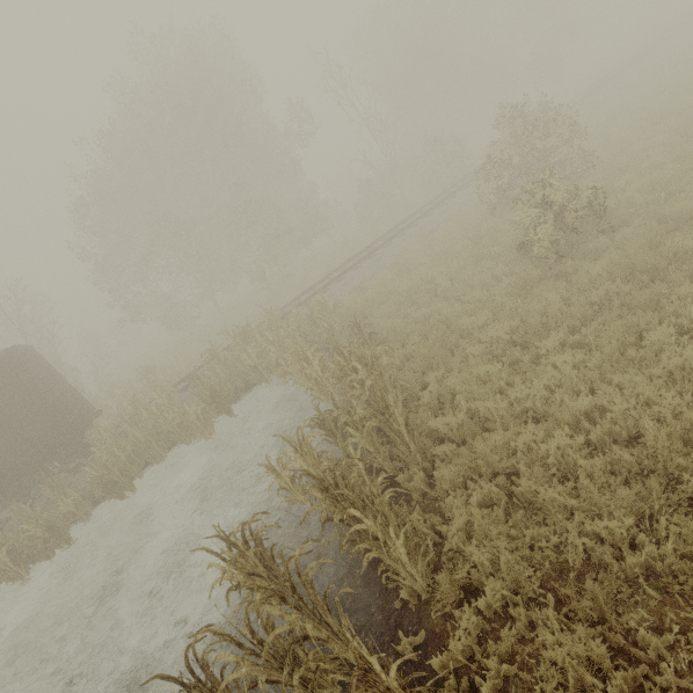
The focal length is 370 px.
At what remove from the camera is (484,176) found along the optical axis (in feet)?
48.3

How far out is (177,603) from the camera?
708 centimetres

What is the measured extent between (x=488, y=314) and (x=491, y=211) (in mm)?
8552

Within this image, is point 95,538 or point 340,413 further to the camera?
point 95,538

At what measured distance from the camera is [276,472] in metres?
6.93

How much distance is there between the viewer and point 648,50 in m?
27.1

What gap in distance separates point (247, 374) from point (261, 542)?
8.78 m

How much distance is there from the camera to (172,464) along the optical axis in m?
12.6

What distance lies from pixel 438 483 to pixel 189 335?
2601cm

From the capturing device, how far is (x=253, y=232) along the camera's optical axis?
23.5 metres

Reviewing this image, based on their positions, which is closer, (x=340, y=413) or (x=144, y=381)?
(x=340, y=413)

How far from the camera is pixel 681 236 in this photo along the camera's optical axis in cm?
756

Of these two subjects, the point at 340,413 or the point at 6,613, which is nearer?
the point at 340,413

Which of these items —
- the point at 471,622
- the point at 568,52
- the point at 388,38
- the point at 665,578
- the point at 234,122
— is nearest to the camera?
the point at 665,578

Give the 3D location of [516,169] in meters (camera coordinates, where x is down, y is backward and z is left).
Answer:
(-6.78, -14.38, -6.53)

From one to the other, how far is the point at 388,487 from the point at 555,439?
2936 mm

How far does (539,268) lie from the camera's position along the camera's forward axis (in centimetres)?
964

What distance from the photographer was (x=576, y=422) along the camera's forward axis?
5565 mm

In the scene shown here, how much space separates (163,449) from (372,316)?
8.64 meters

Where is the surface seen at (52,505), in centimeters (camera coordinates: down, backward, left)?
(523, -1207, 962)

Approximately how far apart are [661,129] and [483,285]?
10102 millimetres

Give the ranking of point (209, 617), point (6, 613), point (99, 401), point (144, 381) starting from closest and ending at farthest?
1. point (209, 617)
2. point (6, 613)
3. point (144, 381)
4. point (99, 401)

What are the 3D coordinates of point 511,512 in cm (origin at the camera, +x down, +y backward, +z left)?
(220, -485, -218)
